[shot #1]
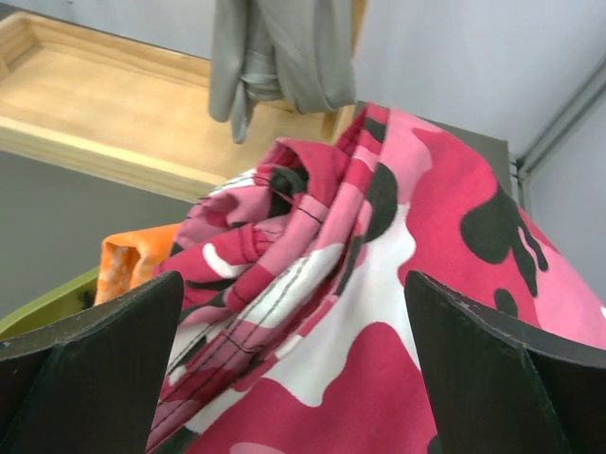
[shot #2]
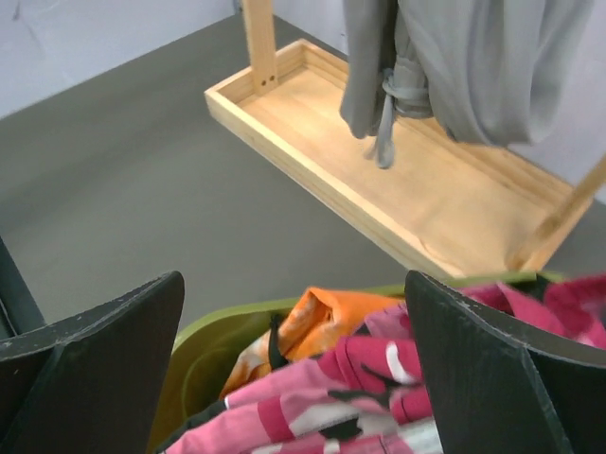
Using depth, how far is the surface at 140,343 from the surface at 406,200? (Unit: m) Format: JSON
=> {"estimate_m": 0.501}
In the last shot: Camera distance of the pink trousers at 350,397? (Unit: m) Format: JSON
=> {"estimate_m": 0.201}
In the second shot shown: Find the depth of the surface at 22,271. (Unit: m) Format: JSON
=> {"estimate_m": 0.509}
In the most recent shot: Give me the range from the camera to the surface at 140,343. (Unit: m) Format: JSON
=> {"estimate_m": 0.108}
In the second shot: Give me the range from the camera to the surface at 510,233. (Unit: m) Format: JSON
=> {"estimate_m": 0.522}
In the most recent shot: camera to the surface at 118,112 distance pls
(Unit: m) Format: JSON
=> {"estimate_m": 0.694}
